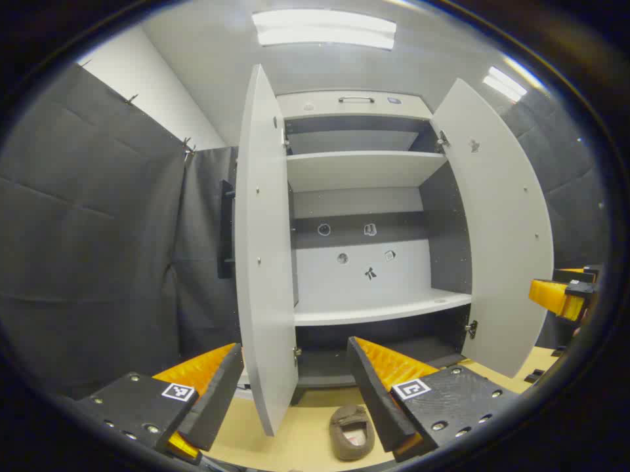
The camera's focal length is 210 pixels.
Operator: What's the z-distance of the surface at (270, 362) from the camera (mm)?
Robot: Around 224 millimetres
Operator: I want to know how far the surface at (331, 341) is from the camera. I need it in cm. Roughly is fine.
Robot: Around 62 centimetres
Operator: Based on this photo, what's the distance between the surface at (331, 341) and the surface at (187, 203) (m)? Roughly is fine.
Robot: Around 1.08 metres
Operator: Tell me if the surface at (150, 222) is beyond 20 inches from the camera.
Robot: Yes
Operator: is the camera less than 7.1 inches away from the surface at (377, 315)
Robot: No
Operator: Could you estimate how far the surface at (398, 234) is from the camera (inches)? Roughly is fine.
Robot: Around 29 inches
